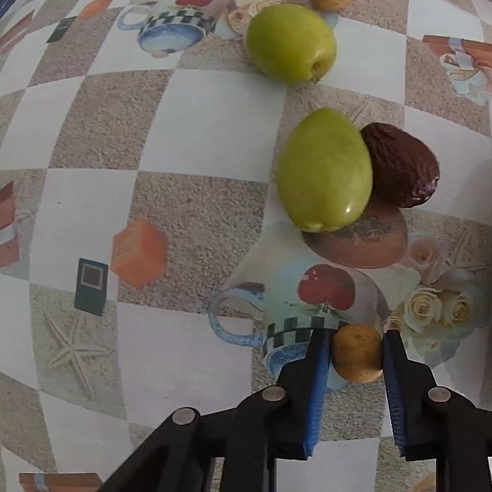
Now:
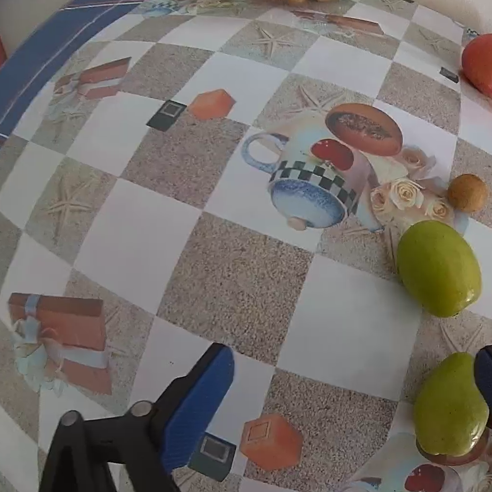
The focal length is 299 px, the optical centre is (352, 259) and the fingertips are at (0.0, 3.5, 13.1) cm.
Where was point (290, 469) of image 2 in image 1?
[159, 282]
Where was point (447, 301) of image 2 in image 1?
[294, 60]
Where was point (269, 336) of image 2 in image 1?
[133, 144]
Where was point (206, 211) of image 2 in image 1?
[88, 75]
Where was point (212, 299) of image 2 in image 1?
[89, 133]
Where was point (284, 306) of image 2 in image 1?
[146, 116]
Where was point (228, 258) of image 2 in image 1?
[103, 98]
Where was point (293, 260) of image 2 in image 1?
[155, 80]
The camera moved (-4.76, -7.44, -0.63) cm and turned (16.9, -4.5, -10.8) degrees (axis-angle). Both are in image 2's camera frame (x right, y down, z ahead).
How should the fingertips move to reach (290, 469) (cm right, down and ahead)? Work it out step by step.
Same point in image 1: (159, 282)
Lens distortion: too large to triangulate
Depth ≈ 11.6 cm
Right of the camera ≈ -3.0 cm
Down from the camera ≈ 10.2 cm
From the fingertips = (right, down, depth) − fingertips = (-3.0, 10.2, 11.6) − (0.0, 3.5, 13.1) = (-3.0, 6.7, -1.5) cm
If I closed now, would that point be between the fingertips? no
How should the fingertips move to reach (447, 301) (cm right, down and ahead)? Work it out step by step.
Same point in image 1: (294, 60)
Lens distortion: too large to triangulate
Depth ≈ 13.2 cm
Right of the camera ≈ 4.4 cm
Down from the camera ≈ 2.0 cm
From the fingertips = (right, down, depth) − fingertips = (4.4, 2.0, 13.2) − (0.0, 3.5, 13.1) = (4.4, -1.5, 0.1) cm
If I closed now, would that point be between the fingertips? maybe
